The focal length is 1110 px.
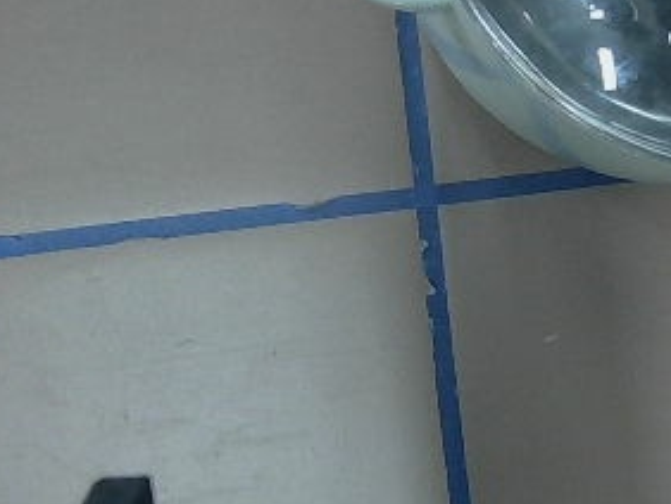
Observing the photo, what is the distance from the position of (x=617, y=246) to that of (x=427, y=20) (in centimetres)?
15.0

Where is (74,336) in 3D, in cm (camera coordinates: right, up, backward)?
(-12.0, -3.9, -52.4)

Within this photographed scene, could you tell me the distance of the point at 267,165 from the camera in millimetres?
514

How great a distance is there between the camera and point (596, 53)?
40.2 cm

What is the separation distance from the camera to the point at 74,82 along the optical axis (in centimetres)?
51.4

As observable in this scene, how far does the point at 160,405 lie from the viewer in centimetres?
52.6

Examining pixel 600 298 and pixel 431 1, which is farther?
pixel 600 298

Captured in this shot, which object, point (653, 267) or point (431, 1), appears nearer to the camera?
point (431, 1)

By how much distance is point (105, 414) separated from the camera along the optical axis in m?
0.527

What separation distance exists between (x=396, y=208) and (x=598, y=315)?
0.107 m

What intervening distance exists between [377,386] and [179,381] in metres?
0.092

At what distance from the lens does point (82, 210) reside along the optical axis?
51.9 cm

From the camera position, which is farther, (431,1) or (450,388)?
(450,388)

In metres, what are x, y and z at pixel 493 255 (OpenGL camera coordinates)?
(0.074, -0.002, -0.514)

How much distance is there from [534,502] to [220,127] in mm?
229

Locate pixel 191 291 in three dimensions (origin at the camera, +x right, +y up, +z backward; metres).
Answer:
(-0.066, -0.018, -0.521)

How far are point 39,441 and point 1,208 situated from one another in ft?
0.360

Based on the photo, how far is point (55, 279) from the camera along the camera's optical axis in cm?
52.2

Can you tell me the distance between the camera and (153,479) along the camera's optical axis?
52.9 cm

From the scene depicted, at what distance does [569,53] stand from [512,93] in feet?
0.087

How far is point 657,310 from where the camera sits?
0.513m
